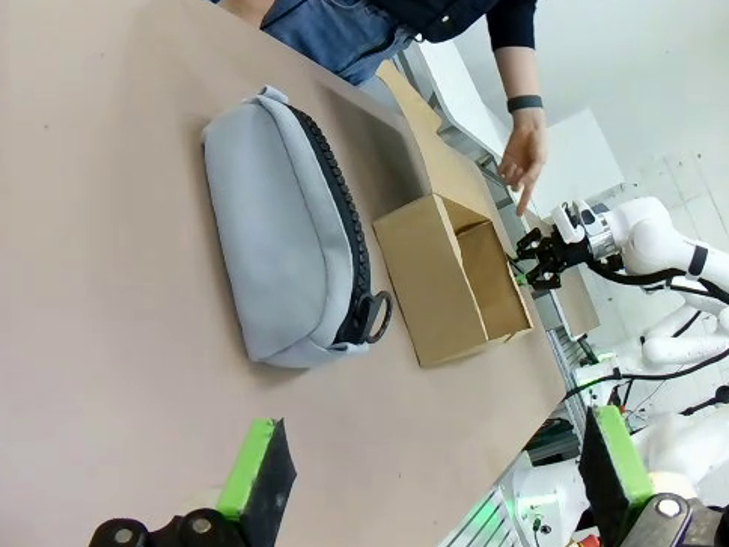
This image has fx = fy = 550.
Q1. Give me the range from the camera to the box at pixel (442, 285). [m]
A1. 0.602 m

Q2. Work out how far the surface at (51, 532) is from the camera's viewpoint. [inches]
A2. 8.3 in

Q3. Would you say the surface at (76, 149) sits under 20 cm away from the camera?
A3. No

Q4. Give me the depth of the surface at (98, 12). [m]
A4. 0.367 m

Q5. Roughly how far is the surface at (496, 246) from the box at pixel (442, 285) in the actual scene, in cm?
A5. 24.3 cm

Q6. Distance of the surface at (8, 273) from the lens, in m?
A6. 0.247 m

